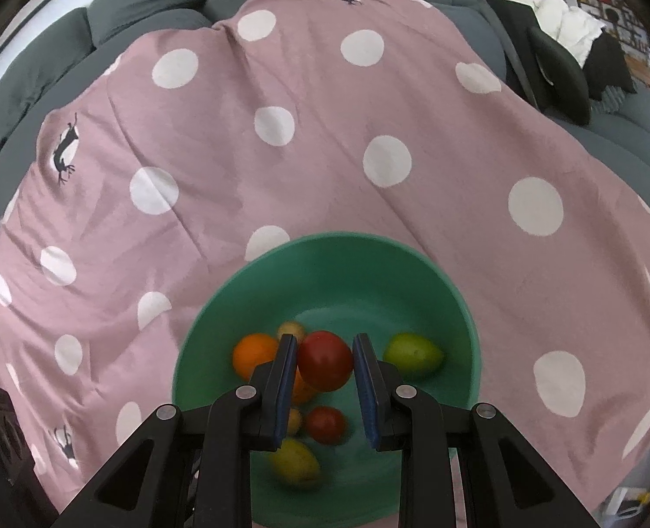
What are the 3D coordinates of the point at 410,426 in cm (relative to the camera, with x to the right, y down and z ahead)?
(2.4, 4.4, 6.1)

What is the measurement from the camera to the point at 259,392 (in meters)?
0.077

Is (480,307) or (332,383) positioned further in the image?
(480,307)

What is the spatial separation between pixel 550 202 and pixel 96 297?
611mm

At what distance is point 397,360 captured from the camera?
0.583 feet

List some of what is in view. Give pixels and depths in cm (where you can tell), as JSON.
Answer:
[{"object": "bowl", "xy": [326, 252], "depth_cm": 22.0}, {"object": "grey sofa", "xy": [130, 12]}]

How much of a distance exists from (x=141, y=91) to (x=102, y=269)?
0.254 metres

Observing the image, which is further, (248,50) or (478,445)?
(248,50)

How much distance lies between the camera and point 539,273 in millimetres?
210

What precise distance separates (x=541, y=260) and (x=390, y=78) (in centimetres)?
29.5

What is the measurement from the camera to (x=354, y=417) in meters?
0.183

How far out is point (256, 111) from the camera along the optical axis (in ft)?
1.095

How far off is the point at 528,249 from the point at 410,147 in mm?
185

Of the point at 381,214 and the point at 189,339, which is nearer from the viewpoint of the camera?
the point at 189,339

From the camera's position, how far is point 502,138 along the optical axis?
0.242m

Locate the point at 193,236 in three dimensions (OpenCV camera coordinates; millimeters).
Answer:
(-185, -39, 345)

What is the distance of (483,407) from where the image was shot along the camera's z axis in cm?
6.4

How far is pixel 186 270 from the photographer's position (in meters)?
0.354
